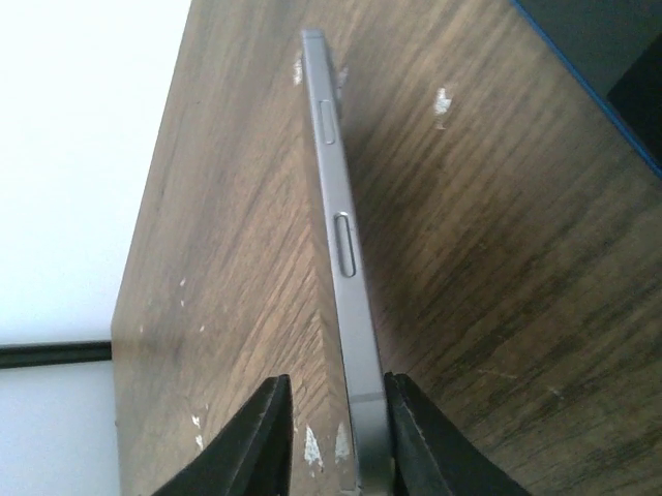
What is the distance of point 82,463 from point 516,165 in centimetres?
75.0

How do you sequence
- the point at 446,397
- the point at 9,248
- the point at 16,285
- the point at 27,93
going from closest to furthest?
the point at 446,397
the point at 27,93
the point at 9,248
the point at 16,285

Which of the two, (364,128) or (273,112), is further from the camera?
(273,112)

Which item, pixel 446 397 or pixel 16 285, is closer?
pixel 446 397

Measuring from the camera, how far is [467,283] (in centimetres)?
12.7

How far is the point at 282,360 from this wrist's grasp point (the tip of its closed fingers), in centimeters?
12.8

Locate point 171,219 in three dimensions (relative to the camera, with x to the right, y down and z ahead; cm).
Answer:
(-17.3, -3.4, 42.6)

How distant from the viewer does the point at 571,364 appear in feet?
0.329

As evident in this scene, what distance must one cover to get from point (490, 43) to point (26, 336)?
806mm

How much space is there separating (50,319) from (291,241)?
2.103 feet

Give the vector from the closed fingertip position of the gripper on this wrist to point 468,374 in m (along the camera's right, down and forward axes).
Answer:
(0.040, 0.003, 0.029)

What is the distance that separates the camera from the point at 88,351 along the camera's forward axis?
2.376 ft

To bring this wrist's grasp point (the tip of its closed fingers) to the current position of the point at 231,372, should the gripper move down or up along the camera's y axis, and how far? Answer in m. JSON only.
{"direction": "down", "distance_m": 0.047}

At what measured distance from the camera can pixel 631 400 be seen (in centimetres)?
9.0

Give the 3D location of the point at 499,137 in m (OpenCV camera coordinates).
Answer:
(0.049, -0.034, 0.121)

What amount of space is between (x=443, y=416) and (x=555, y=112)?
0.282 feet

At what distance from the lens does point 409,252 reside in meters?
0.148

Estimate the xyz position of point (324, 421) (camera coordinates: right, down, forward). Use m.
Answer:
(-0.005, 0.077, 0.184)

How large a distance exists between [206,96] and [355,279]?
32.7 centimetres

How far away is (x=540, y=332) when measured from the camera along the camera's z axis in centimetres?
10.7

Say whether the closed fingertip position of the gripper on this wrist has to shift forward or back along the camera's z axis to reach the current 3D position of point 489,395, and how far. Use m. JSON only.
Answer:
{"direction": "forward", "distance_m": 0.023}

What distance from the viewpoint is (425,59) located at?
0.482 ft

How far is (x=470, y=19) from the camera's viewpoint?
132 millimetres

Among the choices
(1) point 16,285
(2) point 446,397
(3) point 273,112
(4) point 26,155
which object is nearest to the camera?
(2) point 446,397

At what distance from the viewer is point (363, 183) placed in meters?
0.171

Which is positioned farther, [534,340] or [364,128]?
[364,128]

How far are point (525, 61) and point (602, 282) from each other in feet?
0.215
